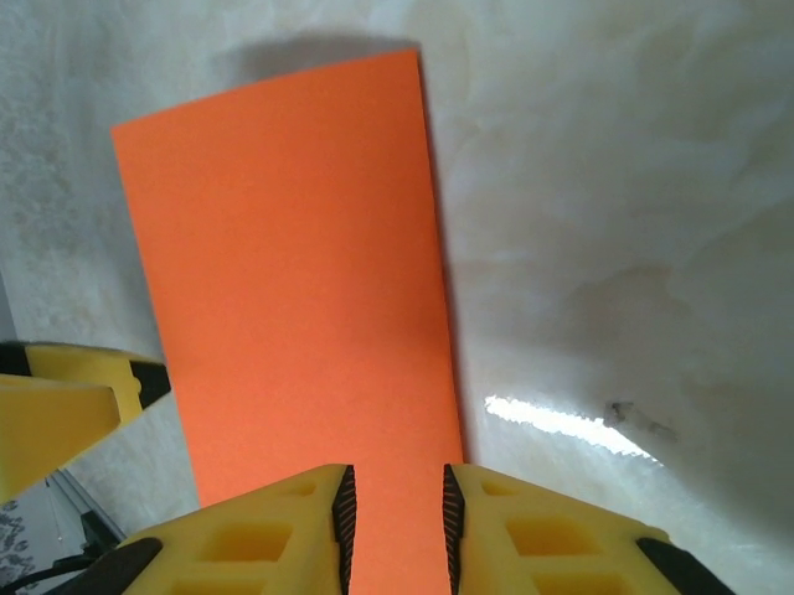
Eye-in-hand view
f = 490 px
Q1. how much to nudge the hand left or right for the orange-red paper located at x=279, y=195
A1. Approximately 3.1 centimeters to the left.

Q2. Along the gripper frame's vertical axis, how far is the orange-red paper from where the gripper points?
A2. You need 4.2 centimeters up.

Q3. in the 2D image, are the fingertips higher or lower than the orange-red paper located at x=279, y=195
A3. The fingertips are lower in the 2D image.

